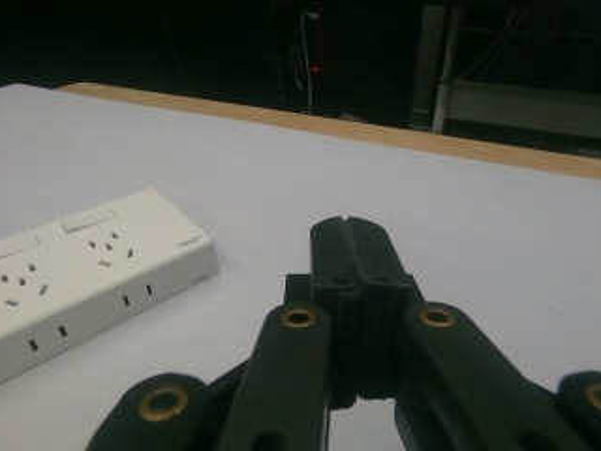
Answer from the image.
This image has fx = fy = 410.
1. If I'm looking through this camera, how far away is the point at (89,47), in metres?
Its depth is about 1.140 m.
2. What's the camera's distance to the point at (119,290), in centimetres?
Roughly 21.0 cm.
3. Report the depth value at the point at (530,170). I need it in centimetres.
About 36.3 cm from the camera.
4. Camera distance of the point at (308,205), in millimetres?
The point at (308,205) sits about 316 mm away.
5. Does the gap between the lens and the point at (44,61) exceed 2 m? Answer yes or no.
No
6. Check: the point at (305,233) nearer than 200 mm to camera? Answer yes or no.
No
